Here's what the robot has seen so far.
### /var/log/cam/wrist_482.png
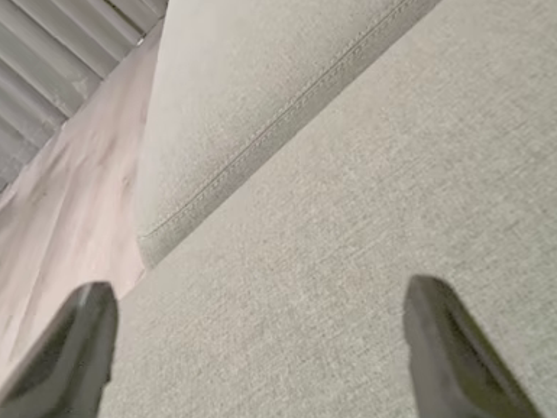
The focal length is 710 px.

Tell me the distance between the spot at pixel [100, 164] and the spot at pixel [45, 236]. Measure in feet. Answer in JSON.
{"result_ft": 1.1}

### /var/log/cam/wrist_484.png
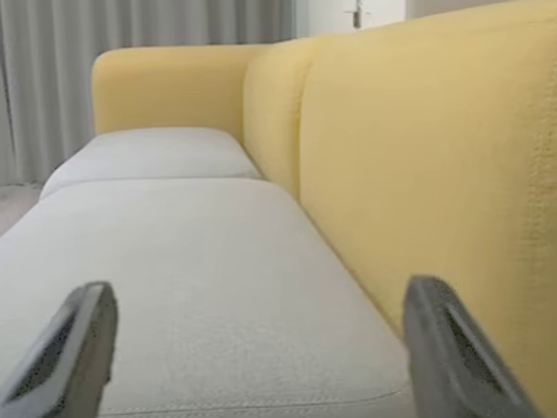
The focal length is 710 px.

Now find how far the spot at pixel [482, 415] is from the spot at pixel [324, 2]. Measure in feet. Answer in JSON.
{"result_ft": 9.4}

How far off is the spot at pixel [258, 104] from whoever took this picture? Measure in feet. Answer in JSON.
{"result_ft": 7.4}

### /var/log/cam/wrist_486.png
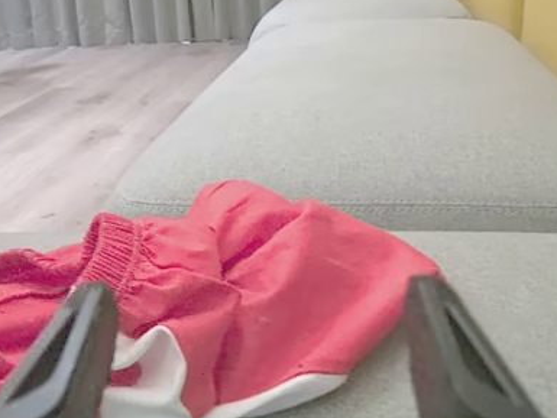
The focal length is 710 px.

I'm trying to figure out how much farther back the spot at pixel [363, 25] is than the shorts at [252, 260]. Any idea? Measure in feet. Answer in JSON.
{"result_ft": 3.7}

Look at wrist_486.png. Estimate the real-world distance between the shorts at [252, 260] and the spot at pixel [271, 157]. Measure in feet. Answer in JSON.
{"result_ft": 1.3}

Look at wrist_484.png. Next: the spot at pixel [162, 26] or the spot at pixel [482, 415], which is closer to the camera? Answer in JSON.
{"result": "spot at pixel [482, 415]"}

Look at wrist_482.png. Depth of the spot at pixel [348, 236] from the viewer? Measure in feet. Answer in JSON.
{"result_ft": 1.0}

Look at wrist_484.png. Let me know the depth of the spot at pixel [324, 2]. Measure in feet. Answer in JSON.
{"result_ft": 9.2}

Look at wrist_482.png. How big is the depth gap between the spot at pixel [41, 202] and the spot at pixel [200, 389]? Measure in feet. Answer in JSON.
{"result_ft": 8.8}

